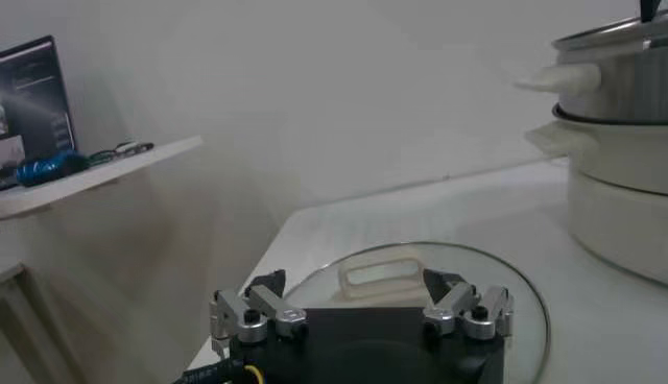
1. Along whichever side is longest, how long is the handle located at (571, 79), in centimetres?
Roughly 6.6 cm.
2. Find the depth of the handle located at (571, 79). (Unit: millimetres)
Roughly 294 mm.
